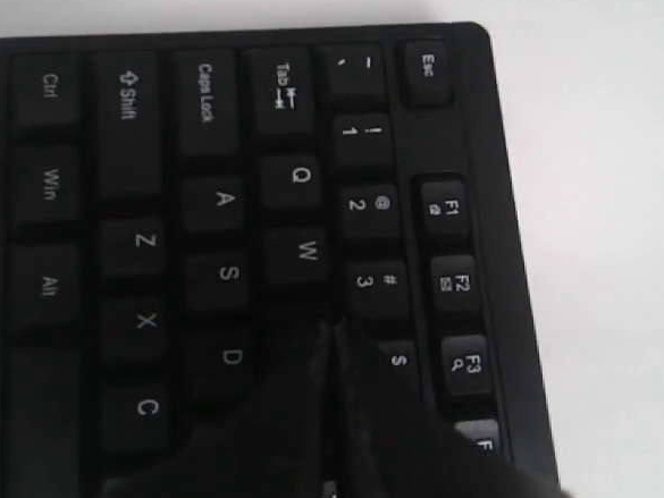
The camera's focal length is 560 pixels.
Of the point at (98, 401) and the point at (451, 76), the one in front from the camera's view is the point at (98, 401).
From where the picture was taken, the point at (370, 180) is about 0.141 meters away.
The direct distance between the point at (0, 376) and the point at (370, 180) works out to 0.097 meters.
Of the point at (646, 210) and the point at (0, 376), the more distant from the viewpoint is the point at (646, 210).
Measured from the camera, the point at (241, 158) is 0.138 meters away.
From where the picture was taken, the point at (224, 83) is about 0.139 meters away.
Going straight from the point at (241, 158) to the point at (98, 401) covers 0.065 meters.
